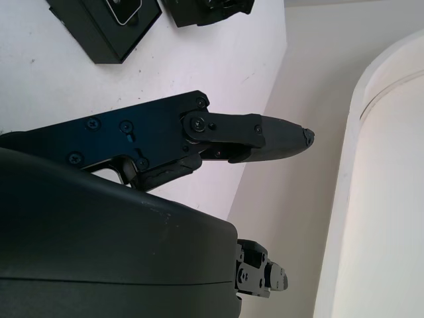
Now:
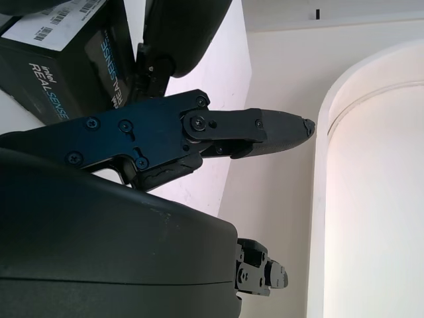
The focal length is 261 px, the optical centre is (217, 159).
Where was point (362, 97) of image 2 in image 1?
[404, 77]
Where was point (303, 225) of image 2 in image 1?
[325, 202]
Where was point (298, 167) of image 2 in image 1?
[326, 146]
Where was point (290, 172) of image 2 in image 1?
[317, 150]
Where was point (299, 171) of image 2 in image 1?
[327, 149]
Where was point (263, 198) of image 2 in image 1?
[287, 173]
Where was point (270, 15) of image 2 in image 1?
out of view
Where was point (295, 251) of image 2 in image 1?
[313, 226]
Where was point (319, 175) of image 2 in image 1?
[347, 153]
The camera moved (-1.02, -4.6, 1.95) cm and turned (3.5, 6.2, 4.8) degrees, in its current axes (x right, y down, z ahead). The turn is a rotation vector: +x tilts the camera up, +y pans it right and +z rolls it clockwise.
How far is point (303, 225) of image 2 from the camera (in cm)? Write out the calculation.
Match in image 1: (325, 202)
Lens distortion: small
Corrected for the turn = (325, 202) rotated by (-3.5, -6.2, -4.8) degrees = (298, 209)
Shift in y = 209 - 225 = -16 px
Pixels from centre = 209 - 159 = 50 px
Depth = (focal length · move down - pixels from centre · move ahead) / shift = (261 · (-4.6) - 50 · 1.95) / (-16) = (-1200.6 - 97.5) / (-16) = -1298.1 / (-16) = 81.1 cm
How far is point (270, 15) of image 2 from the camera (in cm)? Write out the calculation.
Match in image 1: out of view, so can't triangulate
Depth by eye ≈ 135.0 cm
